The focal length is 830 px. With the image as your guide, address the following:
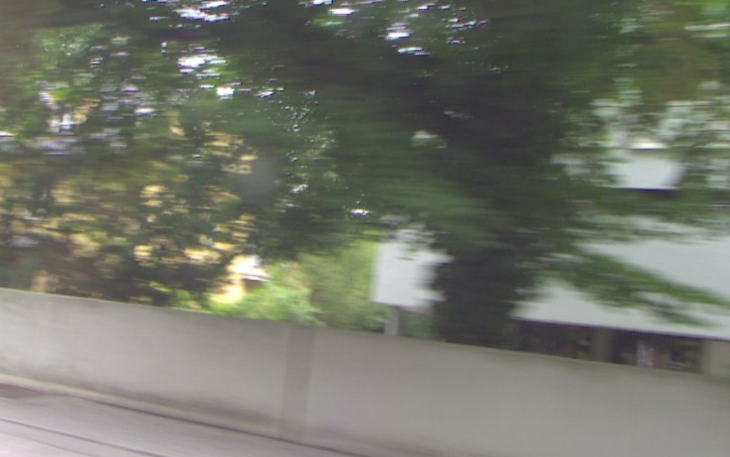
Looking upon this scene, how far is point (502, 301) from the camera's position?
11.2m

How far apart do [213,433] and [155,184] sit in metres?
8.96

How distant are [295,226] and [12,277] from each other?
5.65 meters

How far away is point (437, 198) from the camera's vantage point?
8.04 meters

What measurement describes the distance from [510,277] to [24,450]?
653cm

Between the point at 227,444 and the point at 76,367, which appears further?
the point at 76,367

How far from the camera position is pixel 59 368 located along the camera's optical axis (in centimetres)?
1163

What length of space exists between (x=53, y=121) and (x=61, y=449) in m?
7.96

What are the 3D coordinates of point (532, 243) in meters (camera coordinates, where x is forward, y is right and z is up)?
(10.65, 1.96, -0.20)

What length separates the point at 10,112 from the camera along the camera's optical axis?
549 inches

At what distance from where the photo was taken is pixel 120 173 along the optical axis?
1490cm

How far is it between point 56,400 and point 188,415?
6.52 feet

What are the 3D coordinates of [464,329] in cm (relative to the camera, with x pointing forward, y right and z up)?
(1105, 124, -128)

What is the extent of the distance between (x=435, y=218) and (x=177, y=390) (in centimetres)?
471

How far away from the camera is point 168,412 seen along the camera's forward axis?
429 inches

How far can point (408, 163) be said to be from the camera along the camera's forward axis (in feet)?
28.3

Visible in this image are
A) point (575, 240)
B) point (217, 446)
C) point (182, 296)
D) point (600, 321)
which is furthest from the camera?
point (600, 321)

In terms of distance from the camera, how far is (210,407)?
10.7m

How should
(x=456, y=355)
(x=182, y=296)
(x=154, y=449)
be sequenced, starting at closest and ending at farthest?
(x=154, y=449)
(x=456, y=355)
(x=182, y=296)

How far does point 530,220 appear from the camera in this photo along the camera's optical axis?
9.80 metres

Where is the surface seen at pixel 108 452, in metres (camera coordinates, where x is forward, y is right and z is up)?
(8.20, -2.66, -2.24)

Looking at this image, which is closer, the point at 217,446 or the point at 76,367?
the point at 217,446

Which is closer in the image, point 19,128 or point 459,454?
point 459,454
